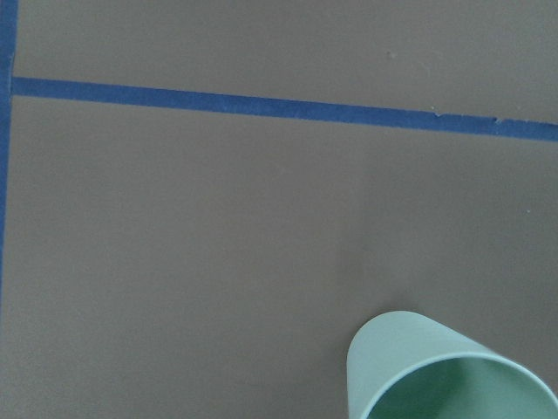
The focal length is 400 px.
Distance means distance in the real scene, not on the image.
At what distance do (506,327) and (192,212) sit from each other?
0.184m

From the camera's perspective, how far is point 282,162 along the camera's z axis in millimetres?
219

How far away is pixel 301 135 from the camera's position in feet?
0.716

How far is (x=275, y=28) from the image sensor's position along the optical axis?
0.707 feet

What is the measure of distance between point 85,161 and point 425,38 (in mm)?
195

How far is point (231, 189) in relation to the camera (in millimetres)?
221

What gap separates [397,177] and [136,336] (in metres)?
0.169

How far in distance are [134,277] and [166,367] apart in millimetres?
54

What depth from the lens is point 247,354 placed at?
0.740ft

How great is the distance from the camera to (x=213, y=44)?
217mm

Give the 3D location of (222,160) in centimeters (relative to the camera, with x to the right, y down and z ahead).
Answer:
(-3.1, -2.8, 22.0)

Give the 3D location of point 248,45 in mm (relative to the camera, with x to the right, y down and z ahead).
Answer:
(-17, -88, 216)

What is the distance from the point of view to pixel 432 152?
0.713 ft

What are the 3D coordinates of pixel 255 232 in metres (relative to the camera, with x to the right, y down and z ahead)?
(-0.013, 0.012, 0.222)

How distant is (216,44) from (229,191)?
79 mm

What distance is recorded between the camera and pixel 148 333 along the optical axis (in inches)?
8.90

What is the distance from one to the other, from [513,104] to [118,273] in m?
0.233

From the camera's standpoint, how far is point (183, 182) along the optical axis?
22.1 centimetres
